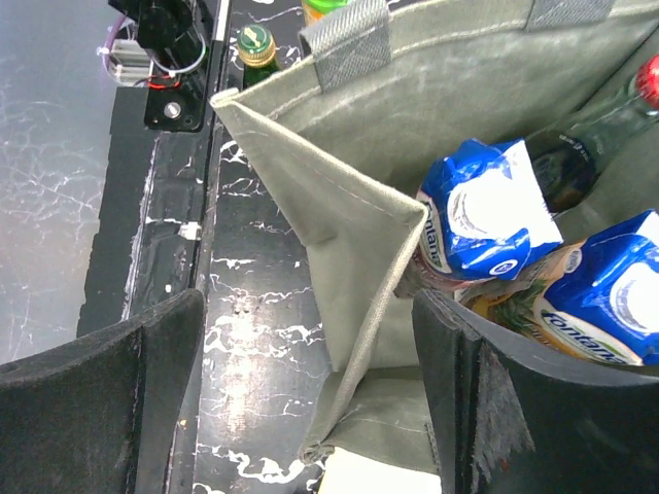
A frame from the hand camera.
- How much farther from the camera is the point at (96, 30) than the point at (340, 242)?
A) 5.2 cm B) 10.6 cm
- B
- i need the depth for the point at (137, 65)
A) 50.2 cm B) 88.8 cm
- A
- Which is closer: the point at (402, 184), the point at (321, 163)?
A) the point at (321, 163) B) the point at (402, 184)
- A
